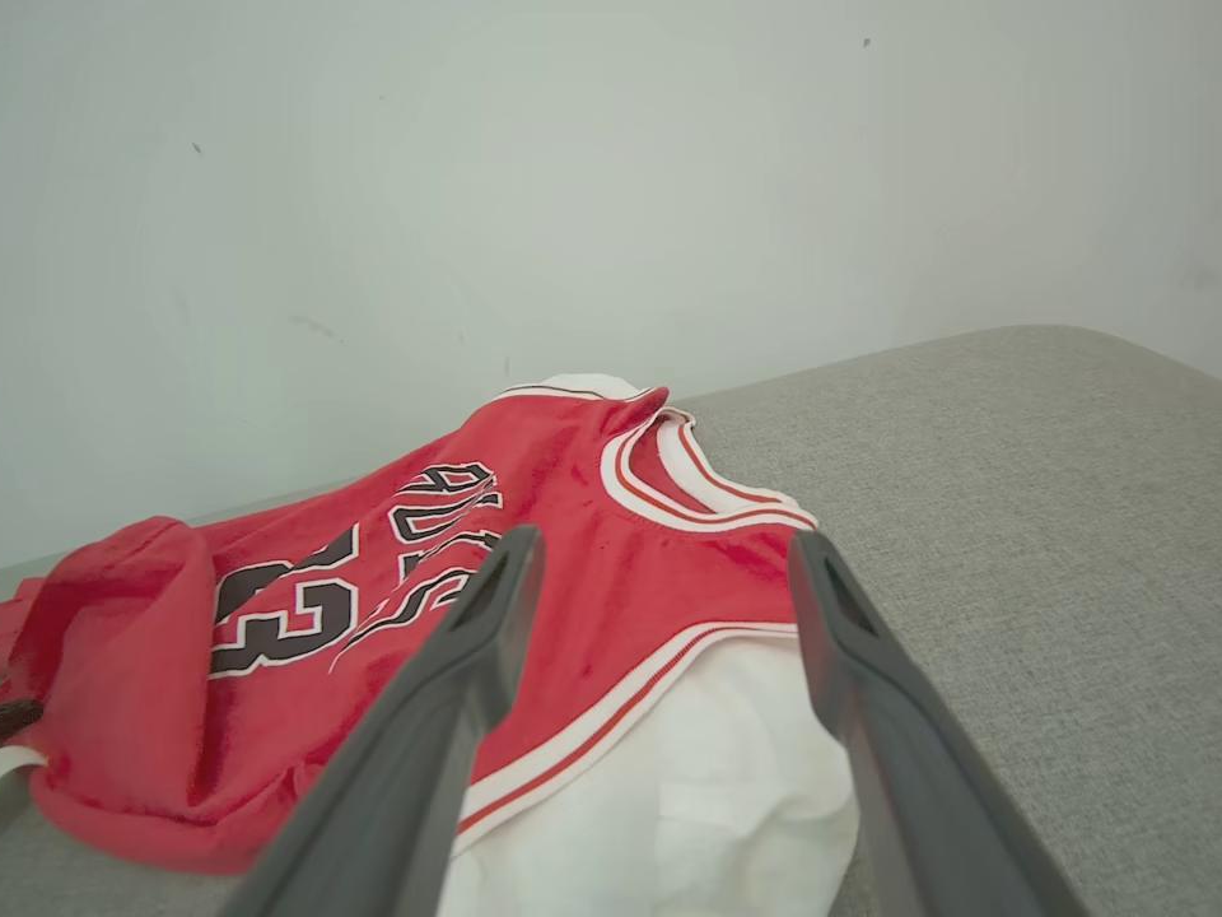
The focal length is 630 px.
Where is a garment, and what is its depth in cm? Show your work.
Pixel: (208, 645)
Edge pixels: (31, 784), (799, 508)
Span in the image = sqrt((799 - 31)^2 + (784 - 508)^2) = 816 px
Physical span: about 29.8 cm
Depth = focal length * physical span / span in the image = 630 * 29.8 / 816 = 23.0 cm
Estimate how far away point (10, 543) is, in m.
0.644
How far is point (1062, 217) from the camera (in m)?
0.571
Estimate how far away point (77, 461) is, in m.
0.604
